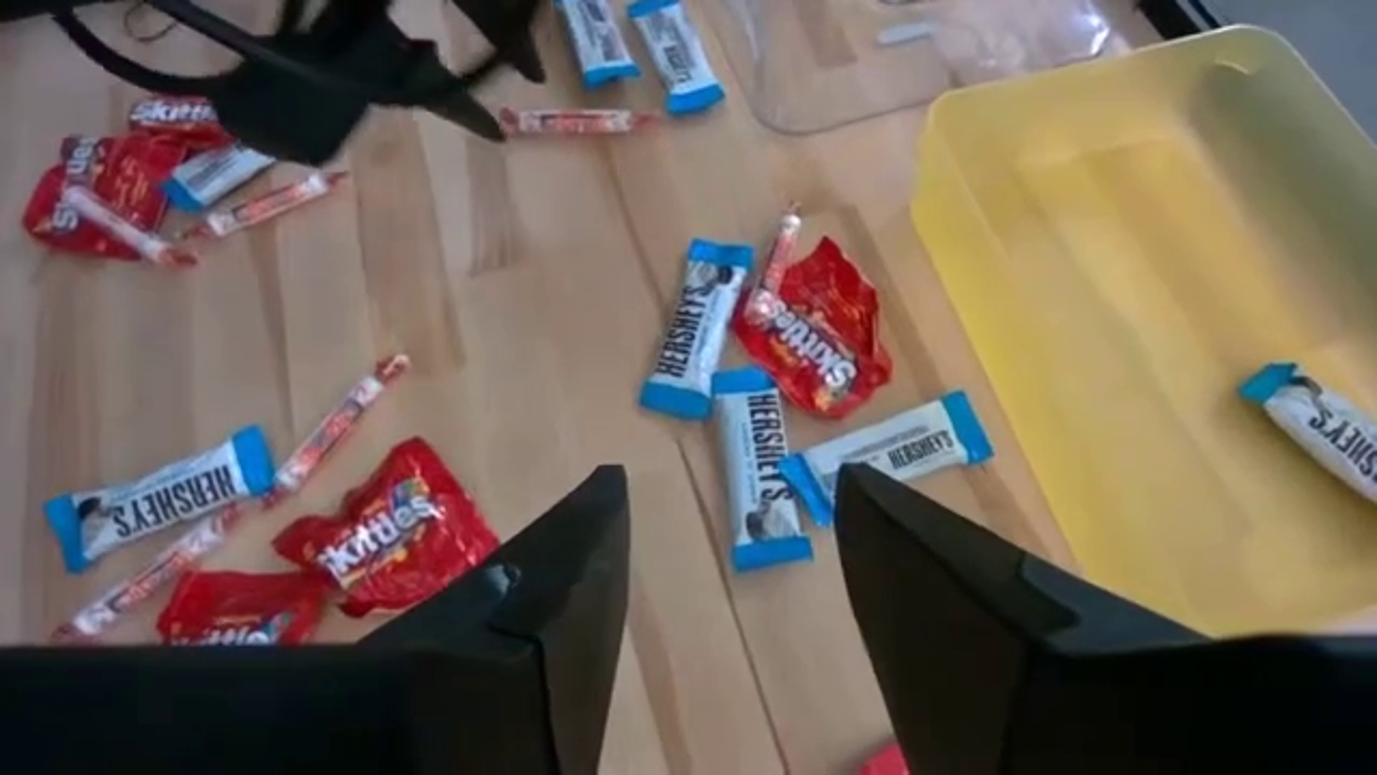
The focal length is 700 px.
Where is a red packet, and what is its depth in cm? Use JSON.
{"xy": [805, 330], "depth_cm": 34.2}
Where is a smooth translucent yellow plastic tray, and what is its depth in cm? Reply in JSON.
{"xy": [1145, 203], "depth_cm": 37.8}
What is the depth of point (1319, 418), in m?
0.308
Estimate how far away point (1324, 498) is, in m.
0.312
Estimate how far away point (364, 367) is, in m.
0.348
